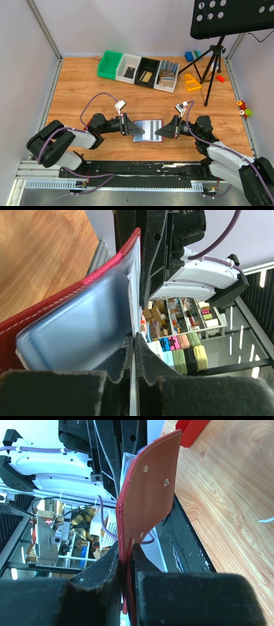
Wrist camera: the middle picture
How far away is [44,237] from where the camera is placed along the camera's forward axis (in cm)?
34.2

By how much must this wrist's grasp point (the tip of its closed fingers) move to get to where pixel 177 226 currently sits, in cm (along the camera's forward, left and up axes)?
(13.7, -6.5, 15.3)

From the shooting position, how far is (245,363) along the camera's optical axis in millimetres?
4133

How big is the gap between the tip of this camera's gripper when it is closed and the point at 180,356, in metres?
3.935

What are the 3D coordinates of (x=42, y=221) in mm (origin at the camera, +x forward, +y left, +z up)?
(347, 179, 173)

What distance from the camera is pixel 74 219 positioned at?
492 mm

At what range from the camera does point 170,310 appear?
5214mm

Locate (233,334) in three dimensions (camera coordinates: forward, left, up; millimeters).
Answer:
(4674, -2448, -550)

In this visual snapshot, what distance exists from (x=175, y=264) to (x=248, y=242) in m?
0.519

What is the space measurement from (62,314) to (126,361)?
0.043 meters

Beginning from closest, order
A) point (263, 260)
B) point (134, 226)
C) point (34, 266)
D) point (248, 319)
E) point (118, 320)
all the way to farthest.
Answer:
point (118, 320), point (134, 226), point (34, 266), point (263, 260), point (248, 319)

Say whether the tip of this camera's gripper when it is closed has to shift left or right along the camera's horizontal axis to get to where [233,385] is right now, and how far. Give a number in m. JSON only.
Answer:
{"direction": "right", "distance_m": 0.020}

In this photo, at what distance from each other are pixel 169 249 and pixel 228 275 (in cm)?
26.0

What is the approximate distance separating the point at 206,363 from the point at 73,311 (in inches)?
169.06

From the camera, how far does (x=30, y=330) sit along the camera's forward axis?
0.289ft

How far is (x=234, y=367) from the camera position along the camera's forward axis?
4.135 m

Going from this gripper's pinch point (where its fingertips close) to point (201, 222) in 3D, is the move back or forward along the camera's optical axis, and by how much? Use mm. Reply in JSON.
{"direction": "forward", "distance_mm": 130}

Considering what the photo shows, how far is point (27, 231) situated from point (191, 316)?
4920 mm

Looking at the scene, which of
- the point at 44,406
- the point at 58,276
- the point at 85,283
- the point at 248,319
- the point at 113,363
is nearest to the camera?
the point at 44,406

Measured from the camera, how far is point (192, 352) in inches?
152.77

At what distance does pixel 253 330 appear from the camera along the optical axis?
14.487 ft

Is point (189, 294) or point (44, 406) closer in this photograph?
point (44, 406)

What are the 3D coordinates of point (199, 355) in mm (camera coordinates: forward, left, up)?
(3813, -1295, -882)

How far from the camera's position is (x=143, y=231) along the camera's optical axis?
215mm

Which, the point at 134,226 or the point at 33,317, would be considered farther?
the point at 134,226

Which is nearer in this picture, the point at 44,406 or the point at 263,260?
the point at 44,406

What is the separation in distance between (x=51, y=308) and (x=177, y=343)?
419.1 cm
